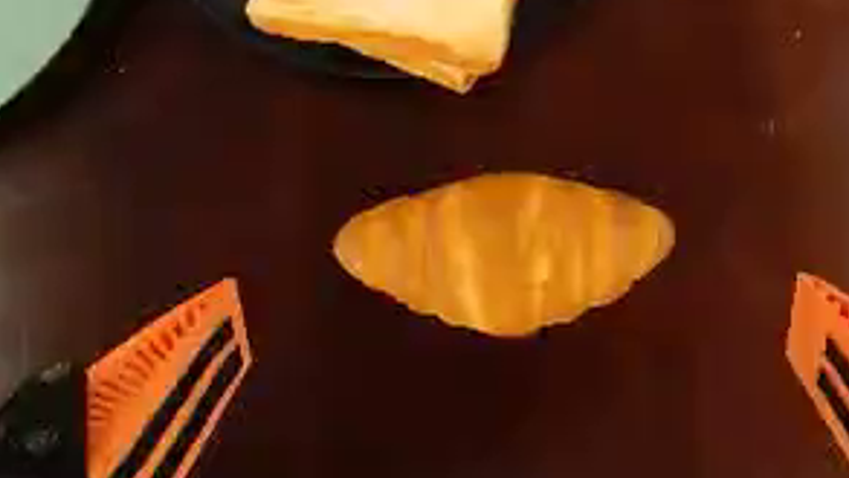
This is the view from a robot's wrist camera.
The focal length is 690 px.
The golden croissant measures 2.6 inches across.
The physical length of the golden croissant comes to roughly 5.5 inches.
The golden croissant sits 10.8 inches from the camera.
